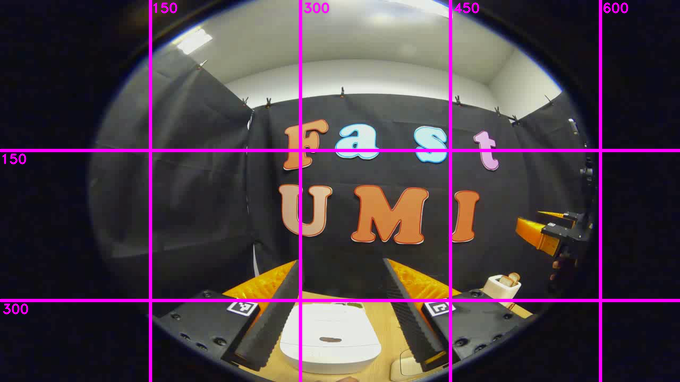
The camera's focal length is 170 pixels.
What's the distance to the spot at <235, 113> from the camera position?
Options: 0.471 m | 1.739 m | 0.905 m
0.905 m
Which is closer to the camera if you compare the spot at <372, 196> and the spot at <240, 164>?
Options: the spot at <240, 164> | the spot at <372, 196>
the spot at <372, 196>
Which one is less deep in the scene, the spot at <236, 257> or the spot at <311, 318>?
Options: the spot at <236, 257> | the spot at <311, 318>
the spot at <311, 318>
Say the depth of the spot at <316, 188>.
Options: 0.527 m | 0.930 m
0.930 m
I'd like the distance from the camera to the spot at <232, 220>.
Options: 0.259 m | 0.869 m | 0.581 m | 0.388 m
0.869 m
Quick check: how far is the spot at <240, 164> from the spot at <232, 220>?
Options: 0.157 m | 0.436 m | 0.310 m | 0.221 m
0.436 m
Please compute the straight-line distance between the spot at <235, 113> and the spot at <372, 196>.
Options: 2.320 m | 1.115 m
1.115 m
